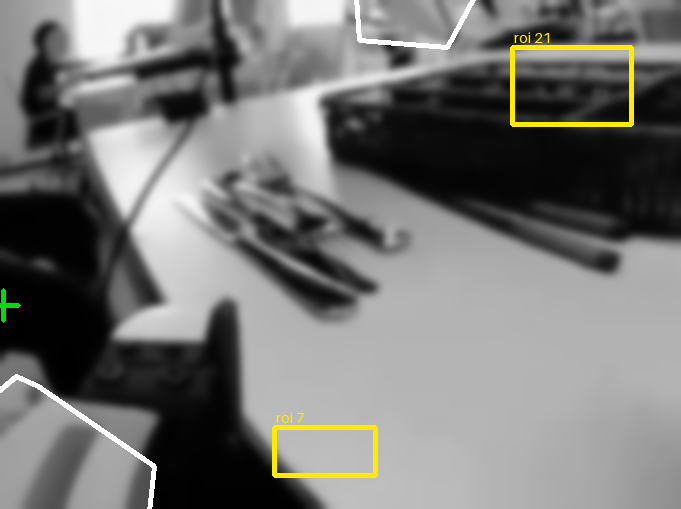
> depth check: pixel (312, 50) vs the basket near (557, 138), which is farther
Pixel (312, 50), I'd say.
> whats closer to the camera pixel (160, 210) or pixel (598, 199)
Should be pixel (598, 199).
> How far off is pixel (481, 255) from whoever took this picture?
It's roughly 0.235 meters from the lens.
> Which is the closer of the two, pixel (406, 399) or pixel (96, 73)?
That's pixel (406, 399).
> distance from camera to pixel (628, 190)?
0.211 meters from the camera.
